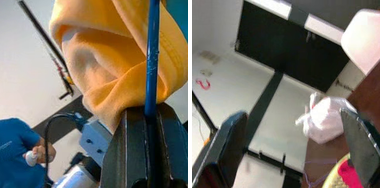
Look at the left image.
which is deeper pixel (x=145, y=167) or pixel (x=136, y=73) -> Pixel (x=136, y=73) sits farther back.
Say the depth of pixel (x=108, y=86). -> Looks like 104 millimetres.
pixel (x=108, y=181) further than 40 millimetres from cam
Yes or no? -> Yes.
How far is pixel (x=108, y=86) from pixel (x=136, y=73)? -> Best guess: 19 millimetres.
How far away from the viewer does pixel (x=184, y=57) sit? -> Looks like 93 millimetres.
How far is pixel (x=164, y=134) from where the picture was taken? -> Around 74 millimetres.
